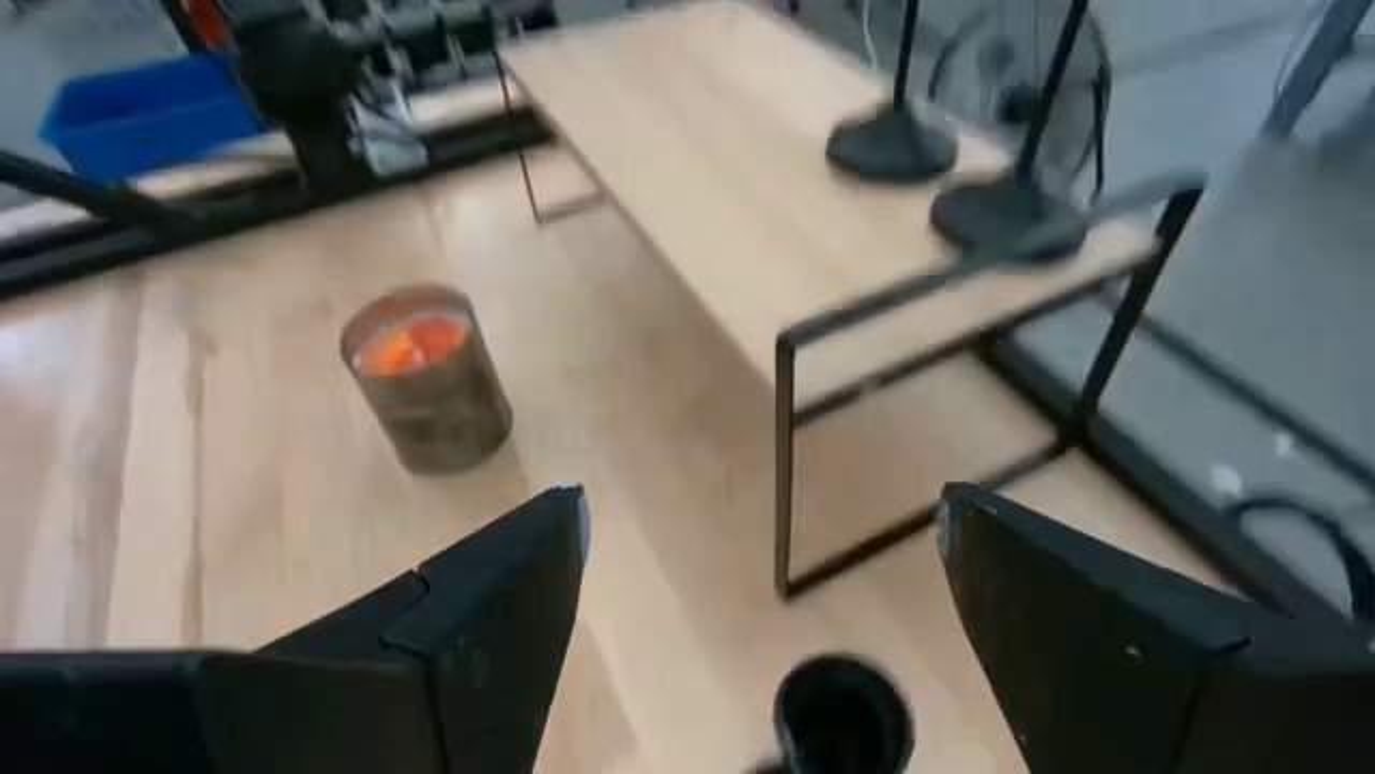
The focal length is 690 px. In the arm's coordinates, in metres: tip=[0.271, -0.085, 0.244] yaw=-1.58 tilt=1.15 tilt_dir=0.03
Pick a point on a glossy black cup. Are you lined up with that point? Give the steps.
Glossy black cup: at (843, 719)
Where the gripper would land if it went straight down: (766, 706)
Offset right in the image: about 0.019 m
Offset up in the image: about 0.001 m
Image right, in the arm's axes = (cos(yaw), sin(yaw)) = (cos(-1.58), sin(-1.58)) = (-0.009, -1.000)
Image up, in the arm's axes = (-sin(yaw), cos(yaw)) = (1.000, -0.009)
Move = offset right * image right + offset up * image up = 0.019 * (-0.009, -1.000) + 0.001 * (1.000, -0.009) = (0.001, -0.019) m
Target = tip + move = (0.271, -0.085) + (0.001, -0.019) = (0.272, -0.104) m
Length of the move = sqrt(0.001^2 + (-0.019)^2) = 0.019 m
Lined up (within 0.02 m)? 0.019 < 0.02, so yes
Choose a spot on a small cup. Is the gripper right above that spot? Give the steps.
Small cup: at (413, 347)
Where the gripper would land if it went straight down: (766, 706)
Offset right in the image: about -0.191 m
Offset up in the image: about 0.242 m
Image right, in the arm's axes = (cos(yaw), sin(yaw)) = (cos(-1.58), sin(-1.58)) = (-0.009, -1.000)
Image up, in the arm's axes = (-sin(yaw), cos(yaw)) = (1.000, -0.009)
Move = offset right * image right + offset up * image up = -0.191 * (-0.009, -1.000) + 0.242 * (1.000, -0.009) = (0.244, 0.189) m
Target = tip + move = (0.271, -0.085) + (0.244, 0.189) = (0.515, 0.104) m
Length of the move = sqrt(0.244^2 + 0.189^2) = 0.309 m
Lined up (within 0.02 m)? 0.309 >= 0.02, so no
